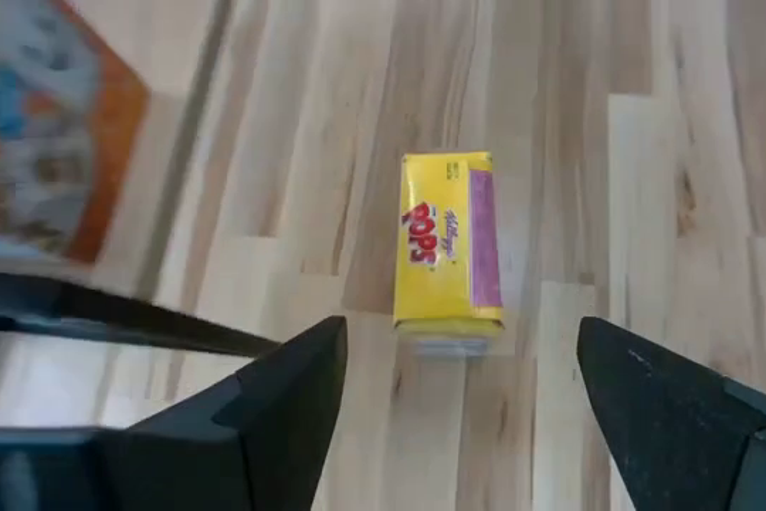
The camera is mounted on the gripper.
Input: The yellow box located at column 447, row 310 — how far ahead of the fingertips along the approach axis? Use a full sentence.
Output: Projected onto the approach axis, the distance from the fingertips to the yellow box located at column 447, row 310 comes to 5.7cm.
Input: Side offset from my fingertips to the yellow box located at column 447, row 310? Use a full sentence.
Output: The TCP must translate sideways to align with the yellow box located at column 447, row 310, by 0.3cm left.
